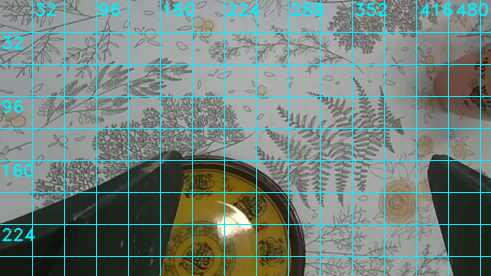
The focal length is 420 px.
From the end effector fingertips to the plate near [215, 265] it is 20.5 cm.
